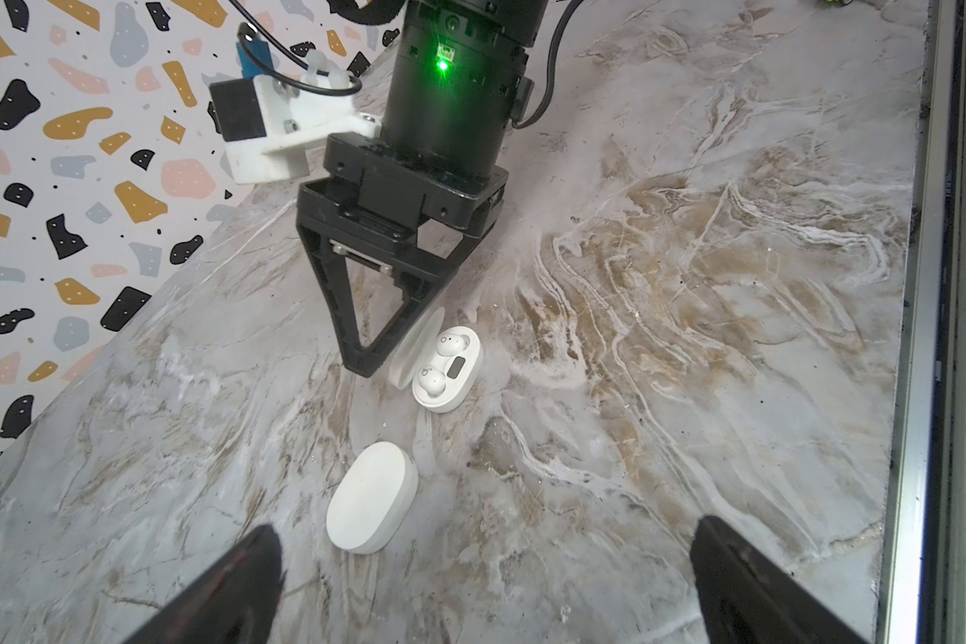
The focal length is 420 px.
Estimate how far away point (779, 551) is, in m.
0.186
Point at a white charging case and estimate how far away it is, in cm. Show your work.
Location: (378, 486)
Opposite edges: (341, 480), (403, 519)
Apparent size = √((403 - 341)² + (519 - 480)²) = 73 px
True size ≈ 4.4 cm
Distance = focal length · true size / apparent size = 420 · 4.4 / 73 = 25.3 cm
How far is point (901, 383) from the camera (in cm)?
20.5
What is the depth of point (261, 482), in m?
0.309
